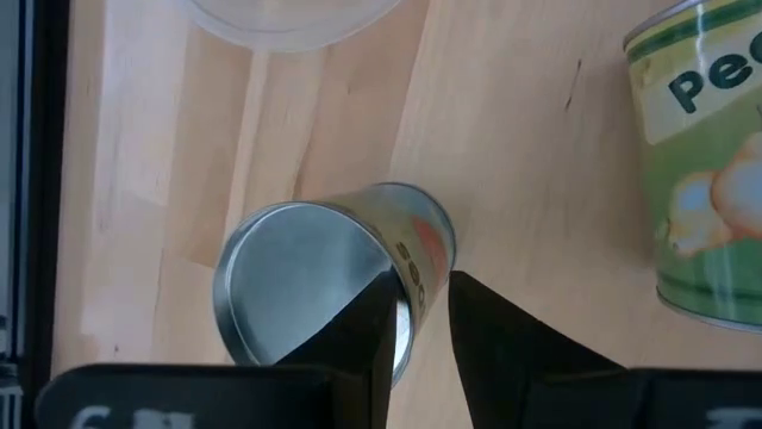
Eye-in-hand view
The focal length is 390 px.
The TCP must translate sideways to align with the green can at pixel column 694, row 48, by 8 centimeters to the right.
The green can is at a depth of 11 centimeters.
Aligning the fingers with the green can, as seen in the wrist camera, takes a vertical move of 6 centimeters up.
